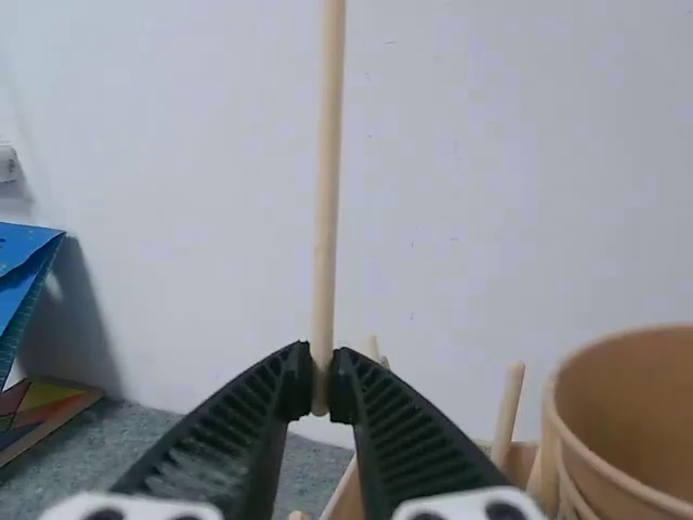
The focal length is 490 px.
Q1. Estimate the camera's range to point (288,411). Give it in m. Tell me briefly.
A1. 0.110m or so.

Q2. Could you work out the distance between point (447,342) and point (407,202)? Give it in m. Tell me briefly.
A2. I'd say 0.103m.

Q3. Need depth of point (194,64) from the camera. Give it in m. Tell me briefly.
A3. The camera is 0.340m from point (194,64).

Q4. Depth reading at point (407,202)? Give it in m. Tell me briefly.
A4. Roughly 0.316m.

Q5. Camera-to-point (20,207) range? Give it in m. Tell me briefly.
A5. About 0.462m.

